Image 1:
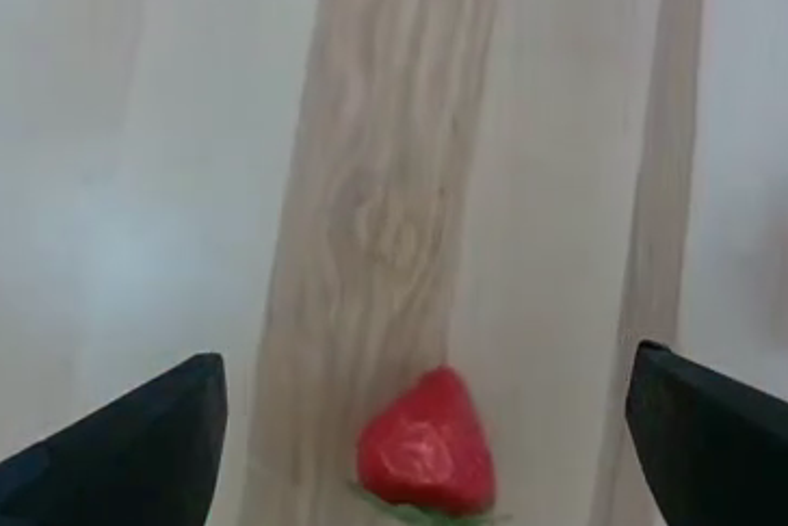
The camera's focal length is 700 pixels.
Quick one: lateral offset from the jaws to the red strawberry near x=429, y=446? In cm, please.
0.5 cm to the right

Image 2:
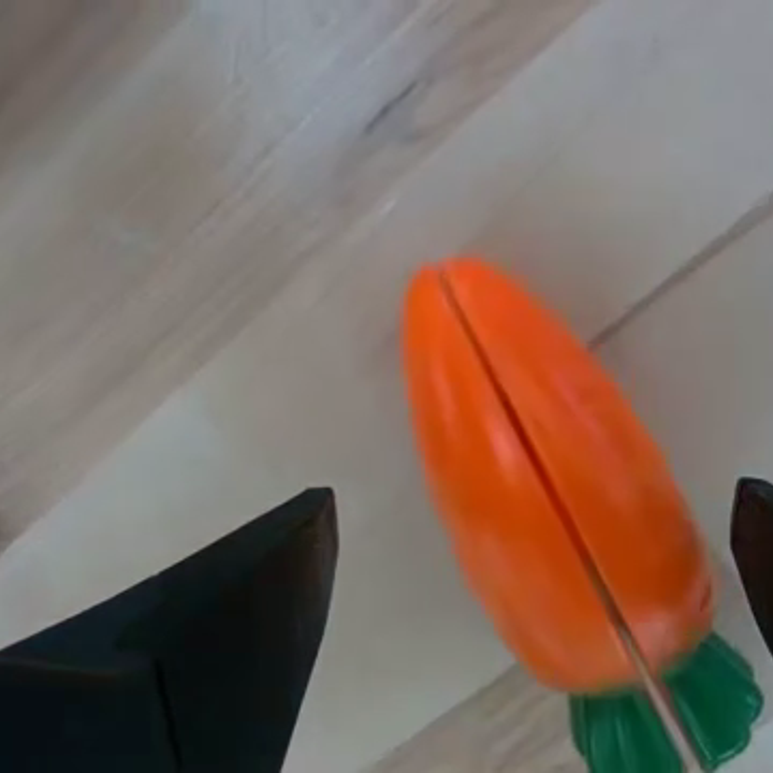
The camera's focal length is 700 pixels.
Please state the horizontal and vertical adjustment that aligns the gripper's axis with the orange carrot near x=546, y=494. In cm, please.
0.1 cm to the right / 0.8 cm up

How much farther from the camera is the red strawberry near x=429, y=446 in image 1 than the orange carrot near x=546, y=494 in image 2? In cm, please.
5.1 cm

